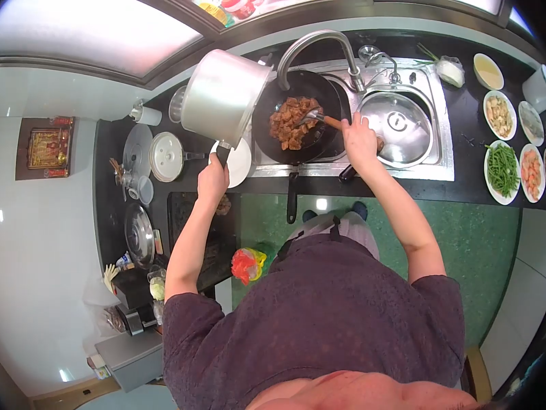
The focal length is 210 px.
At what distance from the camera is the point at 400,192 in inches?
14.52

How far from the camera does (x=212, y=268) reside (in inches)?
61.33

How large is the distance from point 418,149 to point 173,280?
88.7 centimetres

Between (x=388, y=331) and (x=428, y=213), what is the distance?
1442mm

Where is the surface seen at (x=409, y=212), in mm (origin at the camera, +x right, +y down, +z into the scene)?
(267, 15, 348)

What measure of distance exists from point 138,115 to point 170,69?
17.29 inches

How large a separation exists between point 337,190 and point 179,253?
526mm

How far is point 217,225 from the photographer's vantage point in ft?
6.276

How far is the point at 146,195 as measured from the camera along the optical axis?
48.32 inches

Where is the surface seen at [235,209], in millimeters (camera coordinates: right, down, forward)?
(-337, 41, 1853)

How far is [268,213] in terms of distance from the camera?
1.788 meters

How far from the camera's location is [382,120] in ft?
2.281

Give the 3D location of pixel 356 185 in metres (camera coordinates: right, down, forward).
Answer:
(0.276, -0.065, 0.656)

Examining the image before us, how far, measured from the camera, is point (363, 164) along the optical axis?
420 millimetres

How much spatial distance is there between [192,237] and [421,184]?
2.282ft

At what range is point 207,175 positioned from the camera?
1.656 feet

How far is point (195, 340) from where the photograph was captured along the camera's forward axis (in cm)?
23.2

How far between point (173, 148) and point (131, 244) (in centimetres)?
92.2
